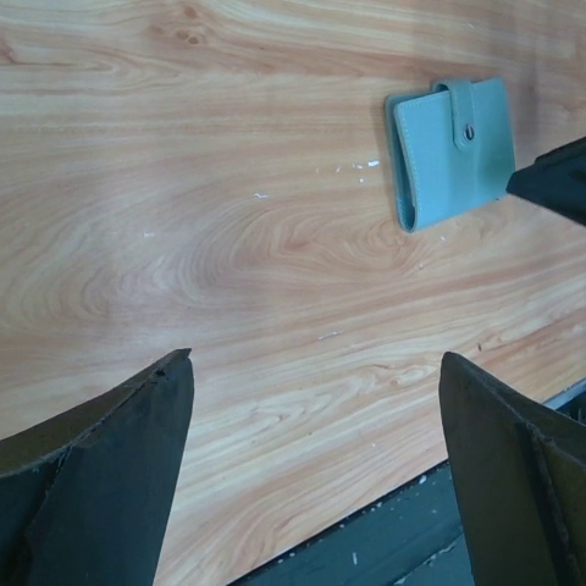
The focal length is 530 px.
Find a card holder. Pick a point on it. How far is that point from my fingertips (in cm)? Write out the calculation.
Where the fingertips would meet: pixel (314, 360), depth ~ 14.9 cm
Card holder: pixel (448, 125), depth ~ 31.3 cm
Forward = object depth - fingertip depth = 31.3 - 14.9 = 16.4 cm
Right of the fingertips ~ 7.8 cm
Down from the fingertips ~ -12.0 cm
Total distance = sqrt(forward**2 + right**2 + down**2) = sqrt(16.4**2 + 7.8**2 + (-12.0)**2) = 21.8 cm
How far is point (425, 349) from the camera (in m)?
0.354
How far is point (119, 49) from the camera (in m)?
0.211
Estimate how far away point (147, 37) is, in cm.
21.8
